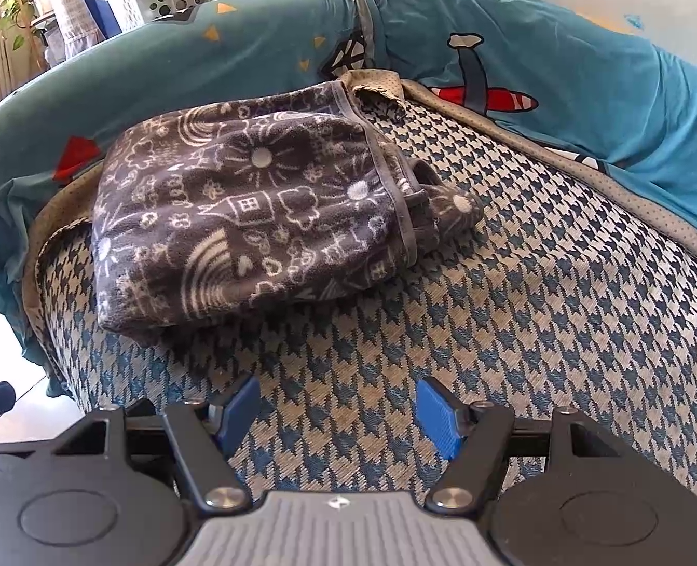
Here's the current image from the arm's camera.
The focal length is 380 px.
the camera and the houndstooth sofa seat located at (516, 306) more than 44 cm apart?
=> No
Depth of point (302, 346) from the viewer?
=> 26.1 cm
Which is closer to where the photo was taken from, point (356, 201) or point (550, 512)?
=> Point (550, 512)
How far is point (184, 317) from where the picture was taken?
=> 21.7 cm
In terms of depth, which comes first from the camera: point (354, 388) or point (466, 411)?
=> Point (466, 411)
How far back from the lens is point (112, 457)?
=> 6.0 cm
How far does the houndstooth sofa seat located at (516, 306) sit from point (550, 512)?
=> 25.1 cm
